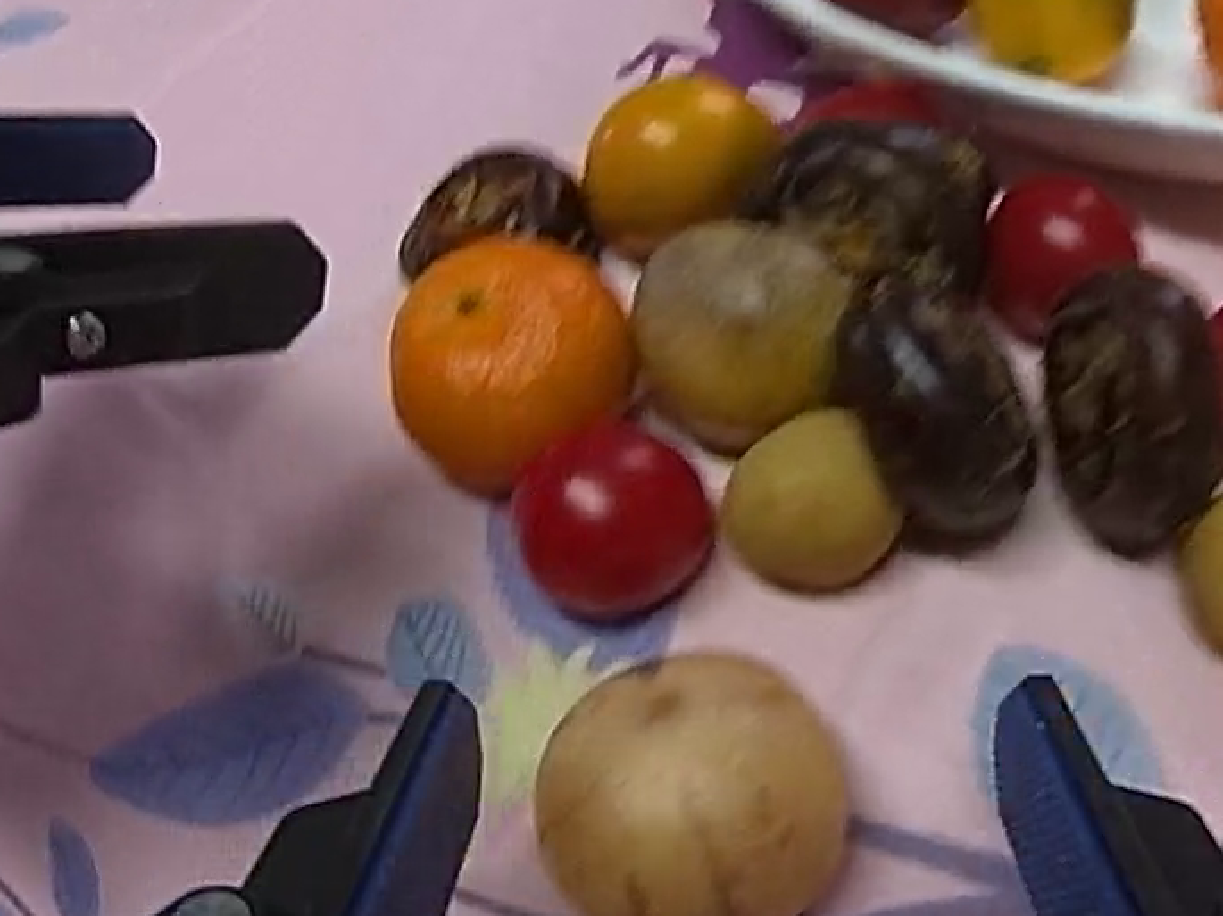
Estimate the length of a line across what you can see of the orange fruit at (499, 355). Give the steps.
Actual span ≈ 4.4 cm
Edges: (401, 424), (606, 281)
Apparent span = √((606 - 401)² + (424 - 281)²) = 250 px
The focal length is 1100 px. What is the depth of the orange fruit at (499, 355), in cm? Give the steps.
Distance = focal length · actual span / apparent span = 1100 · 4.4 / 250 = 19.4 cm
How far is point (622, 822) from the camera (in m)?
0.127
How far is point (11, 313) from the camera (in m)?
0.107
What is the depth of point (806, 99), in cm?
25.8
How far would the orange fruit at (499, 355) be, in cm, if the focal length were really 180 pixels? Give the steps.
Distance = focal length · actual span / apparent span = 180 · 4.4 / 250 = 3.2 cm
